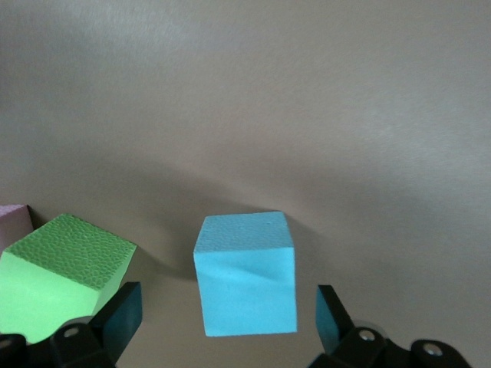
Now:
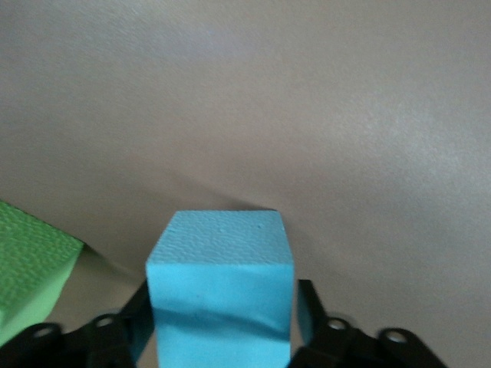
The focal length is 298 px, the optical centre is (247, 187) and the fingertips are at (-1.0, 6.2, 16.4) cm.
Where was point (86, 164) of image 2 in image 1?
[134, 180]
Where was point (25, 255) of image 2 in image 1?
[101, 255]
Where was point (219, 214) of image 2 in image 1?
[238, 216]
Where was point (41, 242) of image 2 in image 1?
[108, 246]
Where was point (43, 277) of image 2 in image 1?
[116, 270]
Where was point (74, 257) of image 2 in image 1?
[131, 255]
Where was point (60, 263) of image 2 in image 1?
[124, 260]
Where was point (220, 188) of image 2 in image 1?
[237, 196]
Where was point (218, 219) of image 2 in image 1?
[237, 220]
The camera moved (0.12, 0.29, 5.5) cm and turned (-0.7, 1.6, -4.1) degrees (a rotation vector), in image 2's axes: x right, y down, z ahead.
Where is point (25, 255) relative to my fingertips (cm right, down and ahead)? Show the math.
In image 1: (101, 255)
Lens distortion: small
With the camera's turn undone = (101, 255) rotated by (0.7, -1.6, 4.1) degrees = (86, 241)
Disparity in x = 86 - 25 = 61 px
Pixels from centre = 86 - 247 = -161 px
Depth = (focal length * move right - pixels from centre * move ahead) / disparity = (298 * 0.12 - (-161) * 5.5) / 61 = (35.76 - (-885.5)) / 61 = 921.26 / 61 = 15.1 cm
Right of the camera ≈ -11.4 cm
Down from the camera ≈ 3.5 cm
From the fingertips = (right, down, depth) - fingertips = (-11.4, 3.5, 15.1) - (-1.0, 6.2, 16.4) = (-10.4, -2.7, -1.3) cm
Between the fingers? no
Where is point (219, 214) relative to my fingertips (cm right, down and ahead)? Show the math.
In image 1: (238, 216)
Lens distortion: small
With the camera's turn undone = (238, 216) rotated by (0.7, -1.6, 4.1) degrees = (228, 211)
Disparity in x = 228 - 219 = 9 px, too small to triangulate
Depth by eye ≈ 16.3 cm
Right of the camera = (x - centre x) * depth / focal length = (219 - 247) * 16.3 / 298 = -1.5 cm
Down from the camera = (y - centre y) * depth / focal length = (214 - 187) * 16.3 / 298 = 1.5 cm
From the fingertips = (right, down, depth) - fingertips = (-1.5, 1.5, 16.3) - (-1.0, 6.2, 16.4) = (-0.5, -4.7, -0.1) cm
Between the fingers? no
